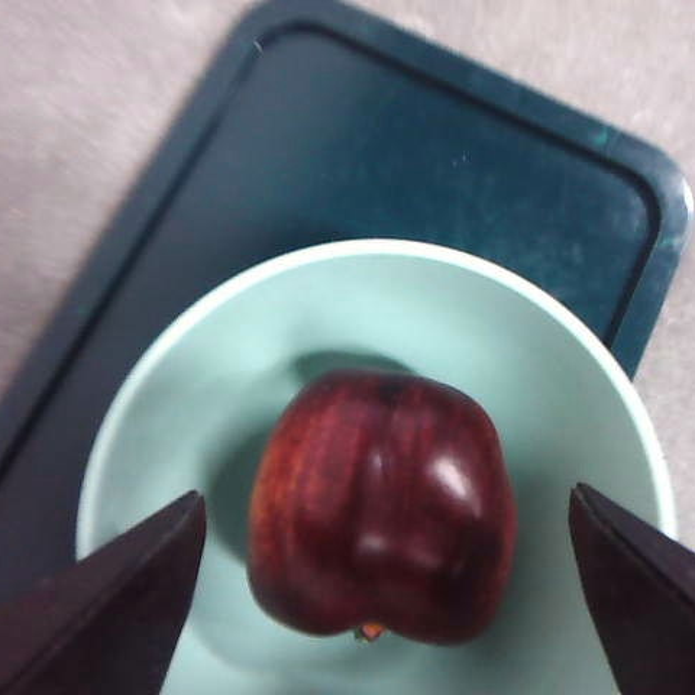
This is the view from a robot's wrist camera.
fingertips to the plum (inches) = 0.8
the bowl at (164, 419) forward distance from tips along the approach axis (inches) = 1.5
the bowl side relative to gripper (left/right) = left
